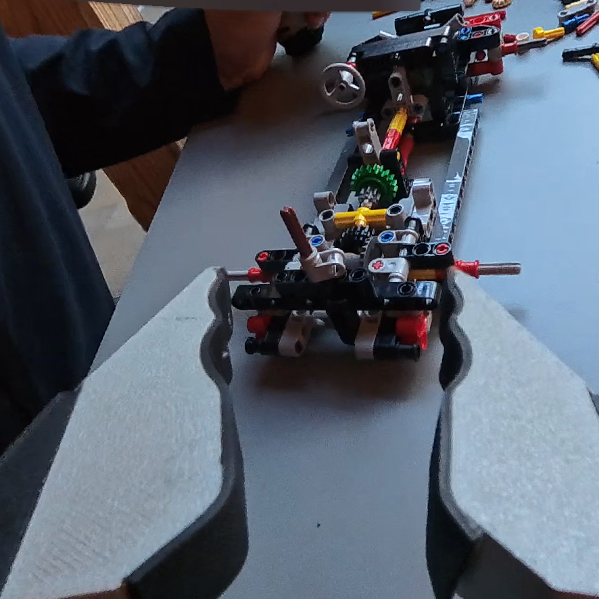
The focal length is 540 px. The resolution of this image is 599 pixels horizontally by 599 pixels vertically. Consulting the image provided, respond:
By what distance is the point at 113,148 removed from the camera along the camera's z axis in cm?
44.6

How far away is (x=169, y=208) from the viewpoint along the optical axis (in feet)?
1.182

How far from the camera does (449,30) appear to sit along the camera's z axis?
0.273 metres

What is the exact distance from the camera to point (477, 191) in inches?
10.24

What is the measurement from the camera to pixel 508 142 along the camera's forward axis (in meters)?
0.276

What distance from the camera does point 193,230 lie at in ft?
1.085

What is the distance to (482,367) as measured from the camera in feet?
0.313
